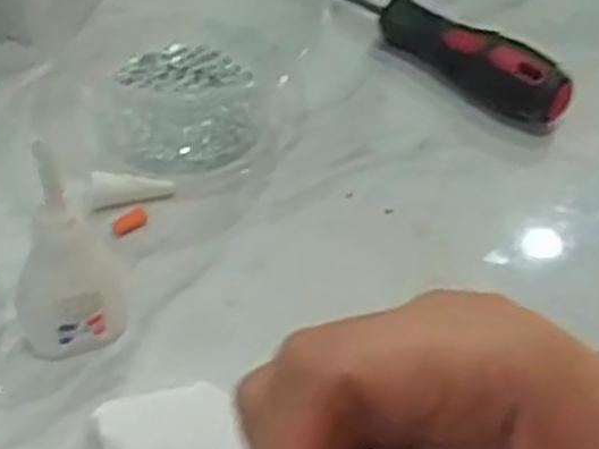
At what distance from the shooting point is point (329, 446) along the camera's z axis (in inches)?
6.80

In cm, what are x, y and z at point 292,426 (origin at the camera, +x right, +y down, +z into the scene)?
(-0.1, 3.8, 17.3)

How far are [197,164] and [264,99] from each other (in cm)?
5.1

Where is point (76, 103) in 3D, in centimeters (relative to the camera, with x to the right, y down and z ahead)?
(-9.6, -5.2, 38.0)

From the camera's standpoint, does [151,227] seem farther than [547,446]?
Yes

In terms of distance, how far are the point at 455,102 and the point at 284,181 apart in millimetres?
92

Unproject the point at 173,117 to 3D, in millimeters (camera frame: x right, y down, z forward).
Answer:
(-53, -45, 374)

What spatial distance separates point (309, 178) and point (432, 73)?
8.9 centimetres

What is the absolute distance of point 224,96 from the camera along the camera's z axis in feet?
1.271

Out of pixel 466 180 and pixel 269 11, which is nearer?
pixel 466 180

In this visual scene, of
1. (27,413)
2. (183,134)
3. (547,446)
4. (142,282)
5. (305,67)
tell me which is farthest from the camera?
(305,67)

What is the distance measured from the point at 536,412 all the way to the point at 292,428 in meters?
0.052

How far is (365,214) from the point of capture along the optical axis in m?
0.364

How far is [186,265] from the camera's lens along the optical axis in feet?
1.118

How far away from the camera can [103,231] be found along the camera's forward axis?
345 millimetres

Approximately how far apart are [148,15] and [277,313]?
0.169 m

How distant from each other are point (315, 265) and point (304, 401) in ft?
0.576

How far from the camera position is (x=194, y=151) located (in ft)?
1.205

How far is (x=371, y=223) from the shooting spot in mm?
362

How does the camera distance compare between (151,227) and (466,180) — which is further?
(466,180)

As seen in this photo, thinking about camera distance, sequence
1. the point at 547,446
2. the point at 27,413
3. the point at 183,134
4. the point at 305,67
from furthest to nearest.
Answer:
the point at 305,67, the point at 183,134, the point at 27,413, the point at 547,446

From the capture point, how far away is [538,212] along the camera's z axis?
14.67 inches

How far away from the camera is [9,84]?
392 millimetres
